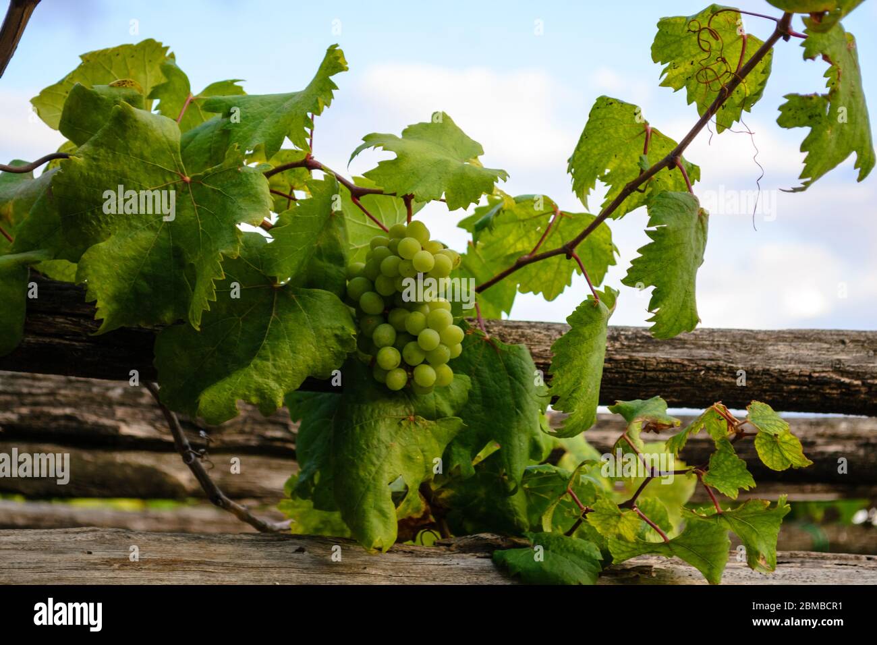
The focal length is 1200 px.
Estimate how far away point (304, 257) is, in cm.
76.8
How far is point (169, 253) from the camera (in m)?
0.746
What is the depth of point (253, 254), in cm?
77.3
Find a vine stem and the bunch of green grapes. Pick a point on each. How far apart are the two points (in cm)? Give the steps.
Vine stem: pixel (657, 166), depth ≈ 77.5 cm
Bunch of green grapes: pixel (403, 320), depth ≈ 79.0 cm
Offset across the image ≈ 19.1 cm
Depth offset = 79.0 − 77.5 = 1.5 cm
Straight-line distance = √(offset across the image² + depth offset²) = √(19.1² + 1.5²) = 19.2 cm
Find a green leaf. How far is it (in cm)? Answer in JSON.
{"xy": [148, 241], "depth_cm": 74.1}
